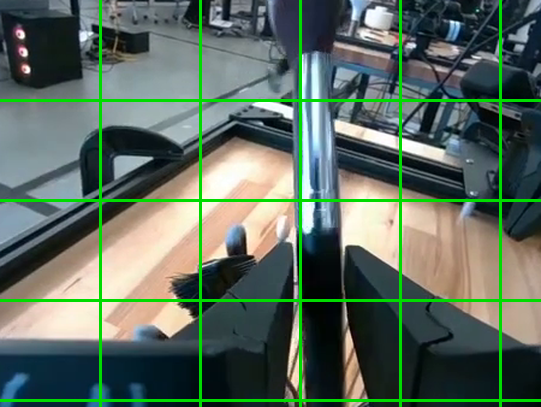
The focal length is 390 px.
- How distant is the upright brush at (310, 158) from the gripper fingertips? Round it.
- From the end effector fingertips to the upright brush at (310, 158) it is 3 cm.
